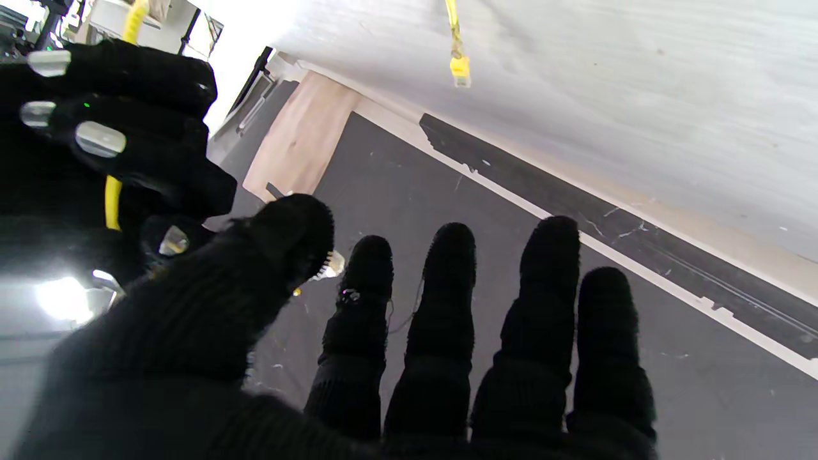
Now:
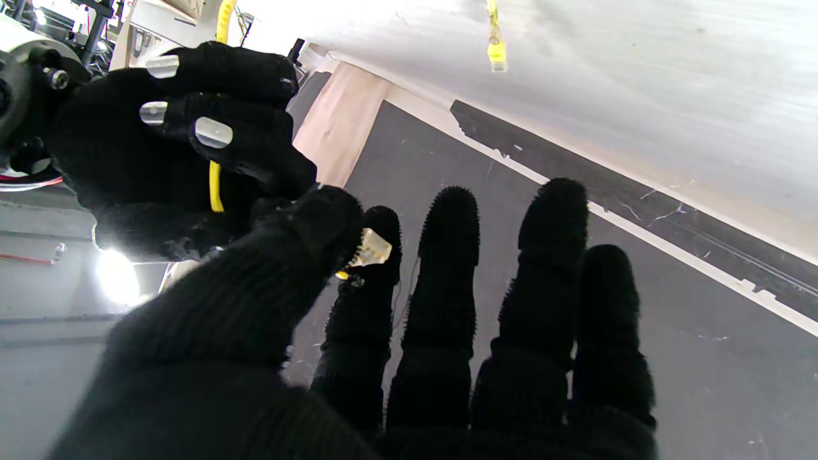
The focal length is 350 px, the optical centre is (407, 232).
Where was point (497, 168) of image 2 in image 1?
[465, 183]
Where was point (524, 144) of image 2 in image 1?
[491, 159]
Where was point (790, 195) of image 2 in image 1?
[745, 215]
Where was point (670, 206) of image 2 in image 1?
[632, 224]
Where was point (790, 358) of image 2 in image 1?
[747, 374]
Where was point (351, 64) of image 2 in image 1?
[320, 74]
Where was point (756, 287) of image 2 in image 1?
[715, 305]
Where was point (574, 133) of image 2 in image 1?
[539, 150]
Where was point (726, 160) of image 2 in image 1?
[685, 181]
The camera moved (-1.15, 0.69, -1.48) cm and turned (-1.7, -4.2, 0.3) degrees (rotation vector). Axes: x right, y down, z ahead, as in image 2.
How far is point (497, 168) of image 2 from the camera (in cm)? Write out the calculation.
Match in image 1: (465, 183)
Lens distortion: small
Corrected for the turn = (465, 183) rotated by (1.7, 4.2, -0.3) degrees = (492, 171)
Shift in x = 492 - 497 = -5 px, too small to triangulate
Estimated depth ≈ 55.5 cm
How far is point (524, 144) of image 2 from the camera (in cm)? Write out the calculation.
Match in image 1: (491, 159)
Lens distortion: small
Corrected for the turn = (491, 159) rotated by (1.7, 4.2, -0.3) degrees = (519, 146)
Shift in x = 519 - 524 = -5 px, too small to triangulate
Estimated depth ≈ 53.3 cm
